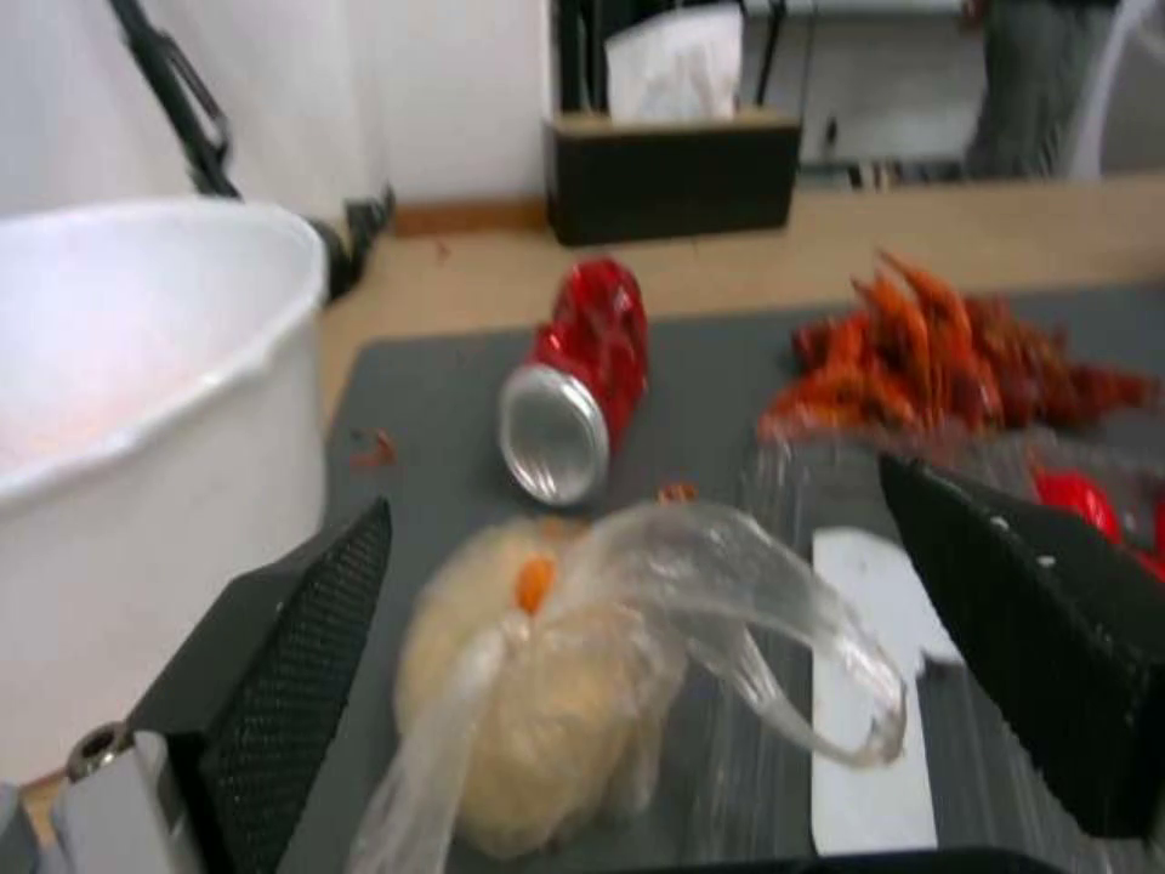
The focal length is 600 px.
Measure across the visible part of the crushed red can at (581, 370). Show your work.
Actual size ≈ 13.1 cm
Opposite edges: (528, 491), (627, 269)
Size in the image = √((627 - 528)² + (491 - 269)²) = 243 px
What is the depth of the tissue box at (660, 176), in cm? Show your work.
Actual size ≈ 23.3 cm
Opposite edges: (548, 179), (794, 174)
Size in the image = √((794 - 548)² + (179 - 174)²) = 246 px
Depth = focal length × actual size / size in the image = 600 × 23.3 / 246 = 56.8 cm
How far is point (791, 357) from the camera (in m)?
0.39
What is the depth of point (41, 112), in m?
0.54
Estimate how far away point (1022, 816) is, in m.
0.17
